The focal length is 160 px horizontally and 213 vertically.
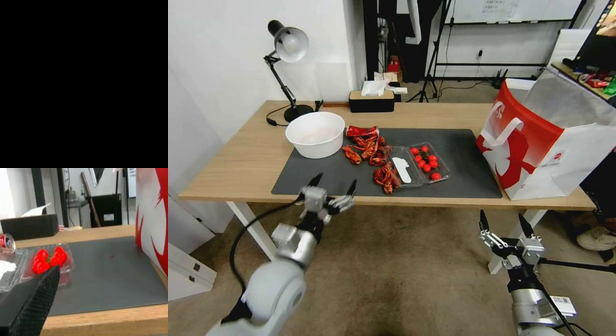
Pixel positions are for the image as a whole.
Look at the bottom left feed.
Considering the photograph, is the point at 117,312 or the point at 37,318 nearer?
the point at 37,318

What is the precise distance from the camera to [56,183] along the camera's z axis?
1.378 m

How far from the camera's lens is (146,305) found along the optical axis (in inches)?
9.05

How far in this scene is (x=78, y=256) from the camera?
0.476 metres

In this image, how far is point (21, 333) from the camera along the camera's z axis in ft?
0.267

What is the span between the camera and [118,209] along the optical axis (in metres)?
2.724

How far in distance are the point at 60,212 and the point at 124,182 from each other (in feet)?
5.051

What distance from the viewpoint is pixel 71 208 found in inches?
75.23

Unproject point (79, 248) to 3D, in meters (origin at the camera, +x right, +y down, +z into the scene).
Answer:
(-0.010, -0.008, 0.539)

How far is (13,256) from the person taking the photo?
461mm

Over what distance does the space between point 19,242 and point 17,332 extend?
752 millimetres

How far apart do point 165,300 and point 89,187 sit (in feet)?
8.852

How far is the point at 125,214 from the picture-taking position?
2.742m

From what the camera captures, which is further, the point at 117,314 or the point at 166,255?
the point at 166,255

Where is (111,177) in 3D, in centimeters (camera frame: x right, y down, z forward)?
(46.1, -92.6, 268.3)

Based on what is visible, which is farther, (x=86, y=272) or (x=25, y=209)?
(x=25, y=209)

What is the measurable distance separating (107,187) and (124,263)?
8.256 ft
